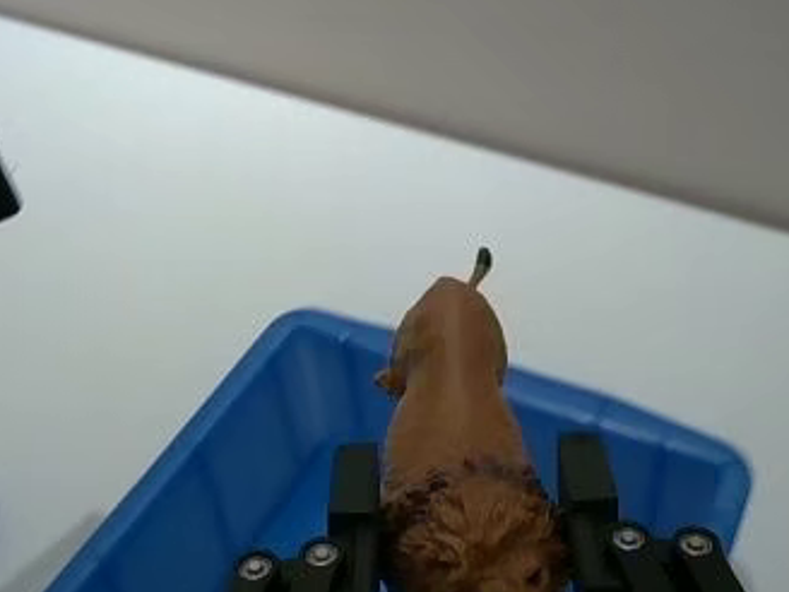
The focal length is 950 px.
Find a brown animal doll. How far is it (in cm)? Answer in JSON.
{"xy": [475, 559], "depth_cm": 15.1}
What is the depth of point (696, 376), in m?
0.430
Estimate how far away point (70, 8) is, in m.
0.709
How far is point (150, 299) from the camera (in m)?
0.482
